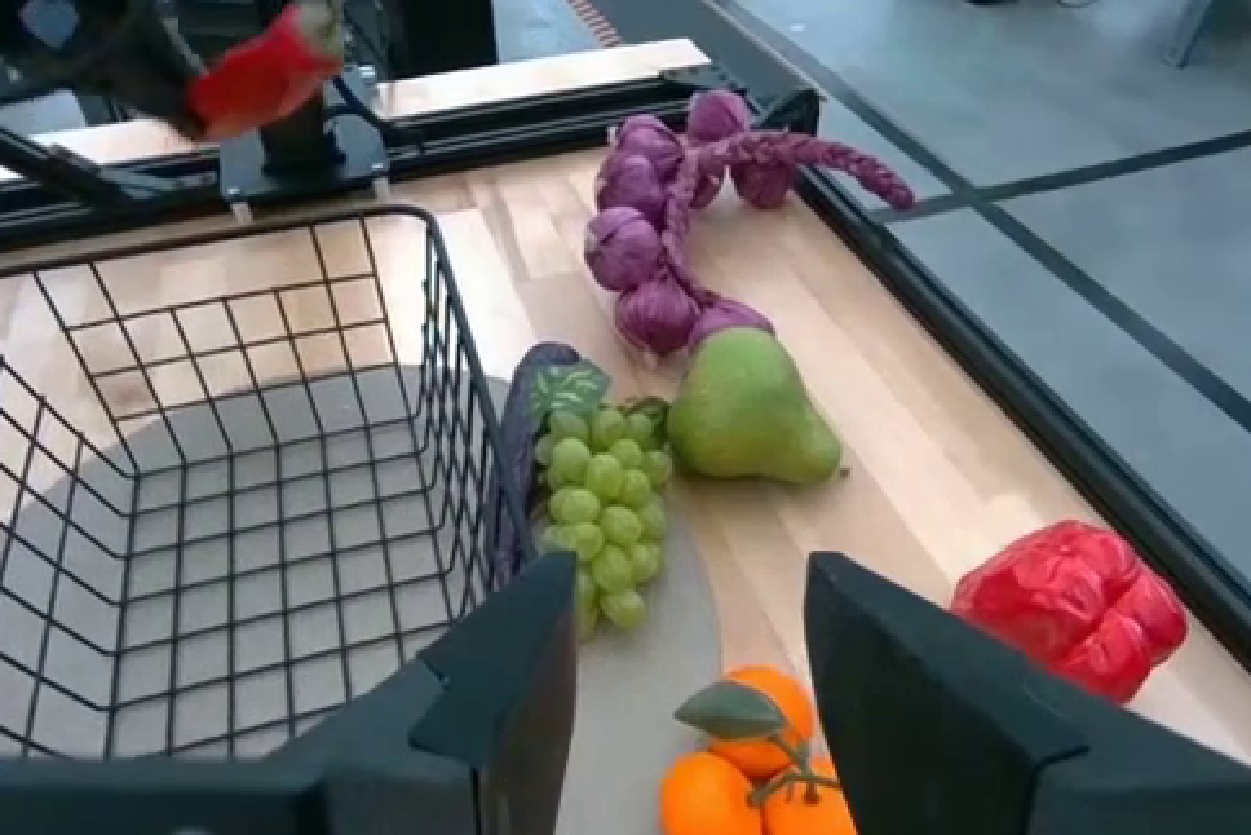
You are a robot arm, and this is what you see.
- Give your best guess for how wide the pear at (748,414) is.
- approximately 7.3 cm
- In this picture, how far from the camera is the pear at (748,414)?
- approximately 41.5 cm
